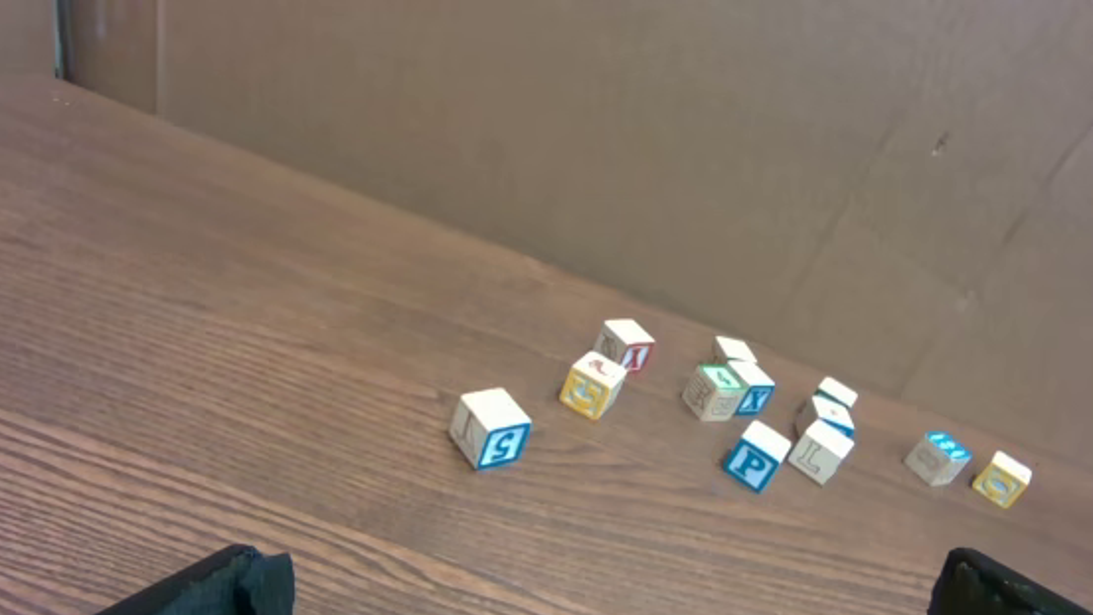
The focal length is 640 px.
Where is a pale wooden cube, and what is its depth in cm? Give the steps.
Position in the image: (491, 426)
Opposite edges: (464, 395), (515, 460)
Size in the image = √((515 - 464)² + (460 - 395)²) = 83 px
Real size ≈ 4.7 cm
Depth = focal length · real size / size in the image = 640 · 4.7 / 83 = 36.2 cm
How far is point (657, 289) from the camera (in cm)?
63.7
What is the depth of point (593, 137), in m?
0.576
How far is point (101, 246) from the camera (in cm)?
40.1
